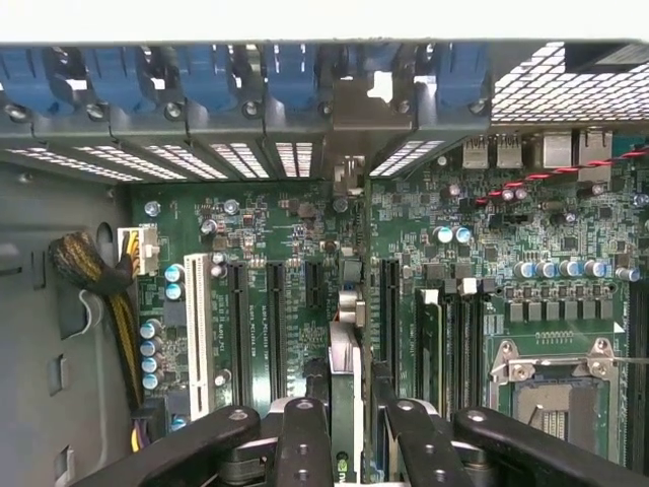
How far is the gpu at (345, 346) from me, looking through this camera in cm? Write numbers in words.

fourteen centimetres

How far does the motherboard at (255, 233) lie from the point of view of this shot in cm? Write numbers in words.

twenty-one centimetres

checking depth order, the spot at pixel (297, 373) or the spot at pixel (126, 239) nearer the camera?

the spot at pixel (126, 239)

